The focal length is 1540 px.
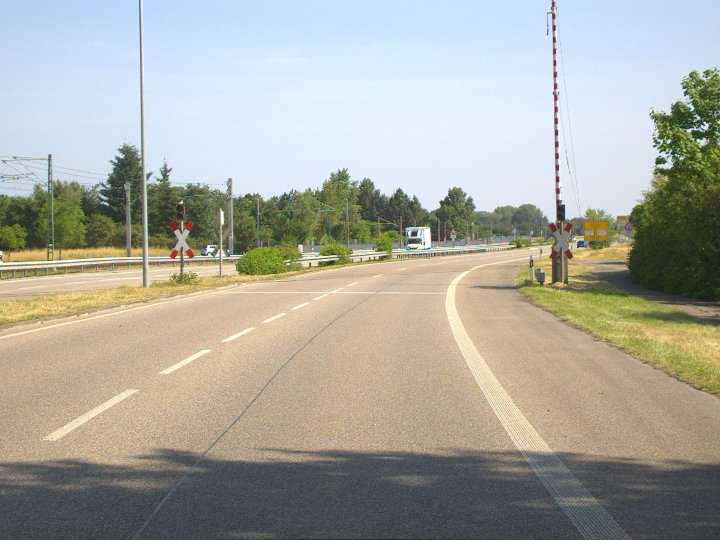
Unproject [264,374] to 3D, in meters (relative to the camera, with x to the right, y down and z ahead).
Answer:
(-1.09, 1.18, 17.58)

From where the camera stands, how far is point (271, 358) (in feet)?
65.1

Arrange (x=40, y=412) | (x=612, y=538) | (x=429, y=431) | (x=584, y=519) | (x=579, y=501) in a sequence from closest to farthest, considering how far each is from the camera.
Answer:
(x=612, y=538) → (x=584, y=519) → (x=579, y=501) → (x=429, y=431) → (x=40, y=412)

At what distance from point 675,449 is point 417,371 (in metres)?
6.74

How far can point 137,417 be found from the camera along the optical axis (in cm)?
1316

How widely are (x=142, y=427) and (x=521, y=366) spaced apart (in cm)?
730

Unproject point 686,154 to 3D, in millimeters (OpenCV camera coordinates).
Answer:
(10409, -3665, 49084)

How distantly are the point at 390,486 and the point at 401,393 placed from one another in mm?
5787

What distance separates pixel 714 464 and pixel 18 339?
14.8 meters

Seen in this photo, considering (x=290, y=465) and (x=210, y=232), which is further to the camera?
(x=210, y=232)

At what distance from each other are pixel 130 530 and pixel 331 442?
3668 millimetres

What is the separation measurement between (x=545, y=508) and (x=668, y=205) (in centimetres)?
5038

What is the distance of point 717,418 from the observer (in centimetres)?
1348

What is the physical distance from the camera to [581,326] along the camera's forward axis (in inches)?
1082

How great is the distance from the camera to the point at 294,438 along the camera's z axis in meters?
11.9

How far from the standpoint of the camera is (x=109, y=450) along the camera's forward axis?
11.0m

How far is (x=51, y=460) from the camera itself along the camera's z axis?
10495mm

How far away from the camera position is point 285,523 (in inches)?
328

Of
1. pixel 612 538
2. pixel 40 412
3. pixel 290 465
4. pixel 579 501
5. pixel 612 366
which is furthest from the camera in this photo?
pixel 612 366

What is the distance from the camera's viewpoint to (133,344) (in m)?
22.4

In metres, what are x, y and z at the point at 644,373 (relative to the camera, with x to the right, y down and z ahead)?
(3.34, 1.20, 18.06)

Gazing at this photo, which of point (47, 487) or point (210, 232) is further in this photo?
point (210, 232)

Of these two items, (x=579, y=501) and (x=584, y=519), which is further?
(x=579, y=501)
